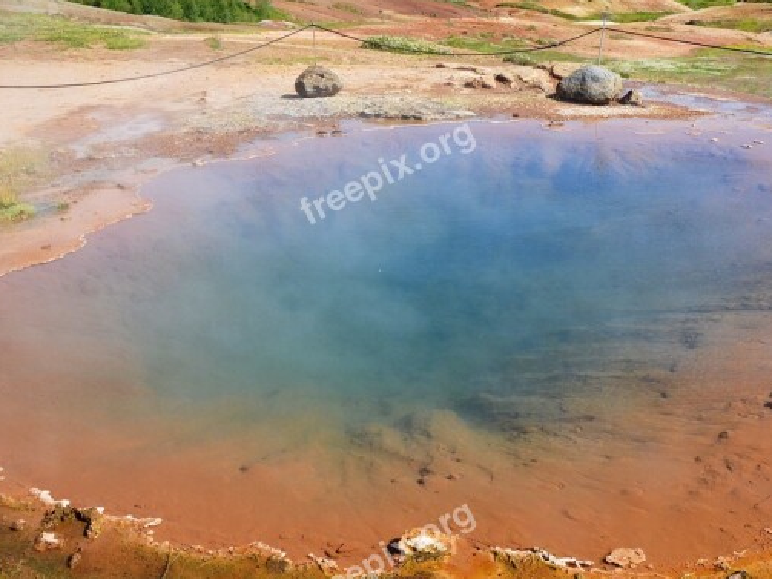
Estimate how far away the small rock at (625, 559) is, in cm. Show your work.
Endpoints: (603, 558), (646, 560)
Real size ≈ 29.6 cm
Size in pixels = √((646 - 603)² + (560 - 558)²) = 43 px
Focal length ≈ 770 px
Distance from the camera = focal length · real size / size in pixels = 770 · 29.6 / 43 = 530.0 cm
